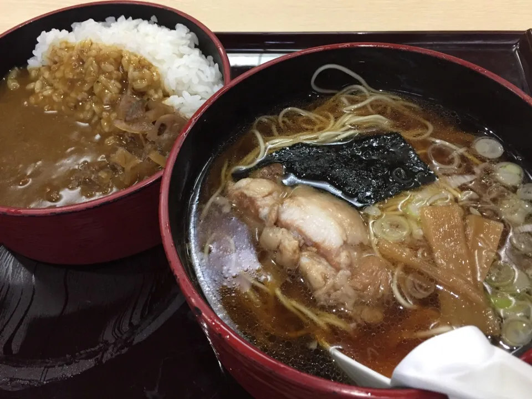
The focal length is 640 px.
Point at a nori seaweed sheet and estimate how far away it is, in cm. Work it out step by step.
Position in the image: (354, 168)
Endpoints: (236, 171), (434, 174)
Size in the image = √((434 − 236)² + (174 − 171)²) = 198 px
Physical size ≈ 9.1 cm
Depth = focal length × physical size ÷ size in the image = 640 × 9.1 ÷ 198 = 29.4 cm
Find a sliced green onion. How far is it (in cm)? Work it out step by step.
Position in the image: (392, 228)
Endpoints: (373, 226), (410, 229)
Size in the image = √((410 − 373)² + (229 − 226)²) = 37 px
Physical size ≈ 1.6 cm
Depth = focal length × physical size ÷ size in the image = 640 × 1.6 ÷ 37 = 27.7 cm
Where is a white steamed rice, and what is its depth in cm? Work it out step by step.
Position in the image: (154, 47)
Endpoints: (42, 32), (220, 77)
Size in the image = √((220 − 42)² + (77 − 32)²) = 184 px
Physical size ≈ 10.3 cm
Depth = focal length × physical size ÷ size in the image = 640 × 10.3 ÷ 184 = 35.8 cm
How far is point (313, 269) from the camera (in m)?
0.253
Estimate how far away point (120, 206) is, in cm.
28.6
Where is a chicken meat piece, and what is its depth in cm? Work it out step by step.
Position in the image: (318, 243)
Endpoints: (243, 179), (383, 302)
Size in the image = √((383 − 243)² + (302 − 179)²) = 186 px
Physical size ≈ 7.6 cm
Depth = focal length × physical size ÷ size in the image = 640 × 7.6 ÷ 186 = 26.2 cm
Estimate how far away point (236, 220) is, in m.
0.280
